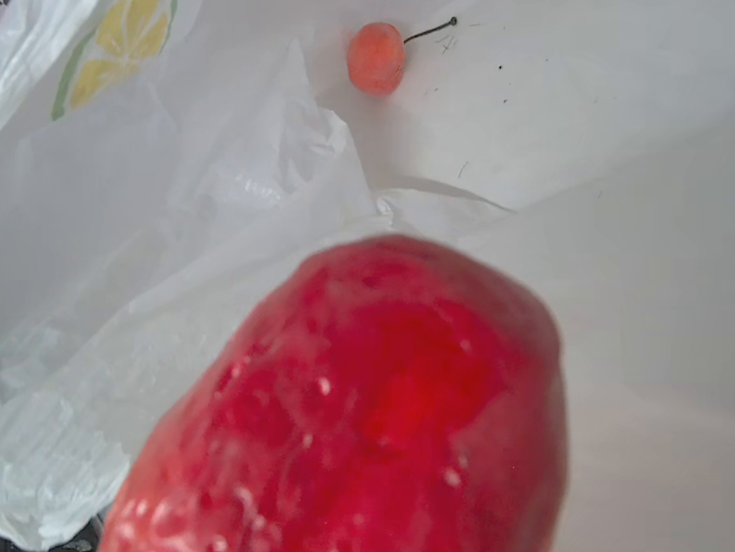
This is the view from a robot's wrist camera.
Q: In terms of depth, which comes first from the camera: pixel (500, 11) or pixel (21, 503)?
A: Pixel (21, 503)
Q: In terms of depth, which comes first from the camera: pixel (3, 284) or pixel (414, 78)?
A: Pixel (3, 284)
Q: In terms of depth, which comes first from the camera: pixel (82, 513) or pixel (276, 315)?
A: Pixel (276, 315)
Q: Could you work out the distance between pixel (82, 513) and pixel (500, 11)?
A: 0.33 meters
Q: camera to pixel (398, 33) distance pls
A: 0.35 meters
